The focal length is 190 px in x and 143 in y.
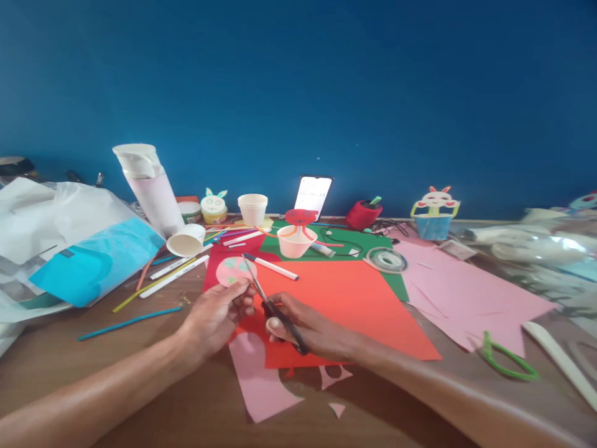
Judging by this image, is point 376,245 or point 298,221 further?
point 376,245

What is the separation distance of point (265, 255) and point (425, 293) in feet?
1.016

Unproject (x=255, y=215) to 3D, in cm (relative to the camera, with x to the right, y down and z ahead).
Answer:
(-10.6, -2.7, 46.1)

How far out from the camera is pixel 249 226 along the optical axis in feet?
1.582

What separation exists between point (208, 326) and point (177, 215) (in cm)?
30.2

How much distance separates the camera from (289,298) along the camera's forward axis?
26.9 cm

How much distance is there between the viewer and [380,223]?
1.930 ft

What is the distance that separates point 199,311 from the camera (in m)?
0.209

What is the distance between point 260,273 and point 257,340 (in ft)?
0.450

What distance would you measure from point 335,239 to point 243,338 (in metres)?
0.329

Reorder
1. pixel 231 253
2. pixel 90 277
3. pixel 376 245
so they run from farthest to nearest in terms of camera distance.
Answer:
1. pixel 376 245
2. pixel 231 253
3. pixel 90 277

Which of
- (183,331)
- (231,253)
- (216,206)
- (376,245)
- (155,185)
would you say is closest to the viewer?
(183,331)

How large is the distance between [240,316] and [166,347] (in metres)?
0.100

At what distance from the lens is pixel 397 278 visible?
1.406 ft

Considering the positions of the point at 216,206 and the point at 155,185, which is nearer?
the point at 155,185

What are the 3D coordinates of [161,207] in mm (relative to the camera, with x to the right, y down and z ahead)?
(-267, -42, 337)

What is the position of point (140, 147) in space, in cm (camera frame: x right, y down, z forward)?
(-24.3, -15.8, 26.0)

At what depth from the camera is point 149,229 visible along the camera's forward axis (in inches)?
12.72

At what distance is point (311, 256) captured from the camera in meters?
0.434

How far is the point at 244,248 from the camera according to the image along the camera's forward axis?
419 mm

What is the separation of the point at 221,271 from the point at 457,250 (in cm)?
51.9

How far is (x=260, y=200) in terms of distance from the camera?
17.67 inches

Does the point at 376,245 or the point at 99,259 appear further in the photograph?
the point at 376,245
